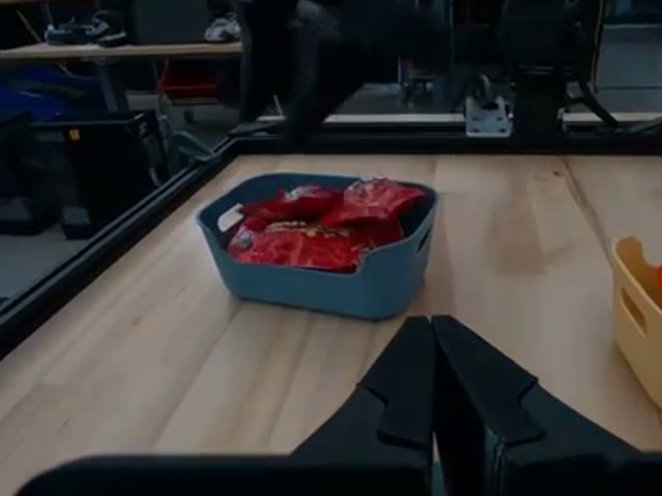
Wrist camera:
**How far into the scene is point x=630, y=87, counting from the camera?**
Depth: 143.5 inches.

**In this image, is point x=0, y=342 over 7 inches away from the camera? True or false?**
true

**What is the depth value of point x=353, y=82?**
That's 12.0 inches.

**closer one? point x=479, y=221 / point x=612, y=419**
Point x=612, y=419, I think.

**Find the depth of point x=233, y=431.**
Around 10.7 inches.

**Give me the depth of point x=323, y=35.**
Around 11.1 inches.

**What distance separates point x=353, y=82 from point x=0, y=342?**
Close to 10.7 inches.

**Give me the direct distance from point x=323, y=35 to point x=479, y=221.**
The distance is about 9.2 inches.

